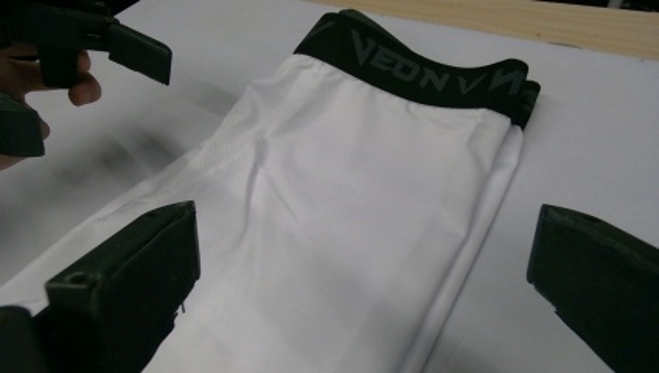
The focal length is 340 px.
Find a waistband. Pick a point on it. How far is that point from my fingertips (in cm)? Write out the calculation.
Where the fingertips would meet: at (355, 206), depth ≈ 11.2 cm
Waistband: at (420, 73), depth ≈ 21.0 cm
Forward = object depth - fingertip depth = 21.0 - 11.2 = 9.8 cm
Right of the fingertips ≈ 4.8 cm
Down from the fingertips ≈ -7.7 cm
Total distance = sqrt(forward^2 + right^2 + down^2) = sqrt(9.8^2 + 4.8^2 + (-7.7)^2) = 13.4 cm
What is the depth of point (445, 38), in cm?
27.4
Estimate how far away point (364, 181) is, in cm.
19.8
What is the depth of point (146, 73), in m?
0.220
